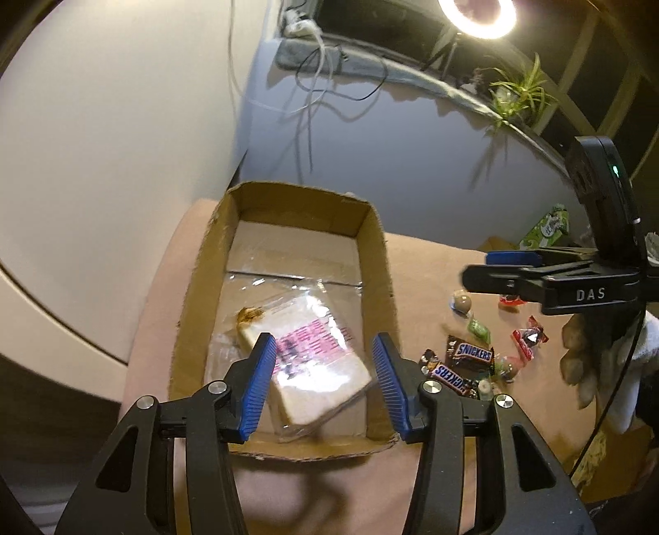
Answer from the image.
Nearer to camera: the surface at <269, 240>, or the surface at <447, 252>?
Answer:
the surface at <269, 240>
Check whether the distance from the camera to the cardboard box at <373, 264> is below 100 mm.
Answer:
no
Estimate depth: the surface at <157, 182>.
Answer:
223 mm
The surface at <399, 184> vs the surface at <304, 303>, which is nearer the lens?
Answer:
the surface at <304, 303>
Along the viewing direction, how far away is the surface at <122, 182>?
Answer:
158 mm
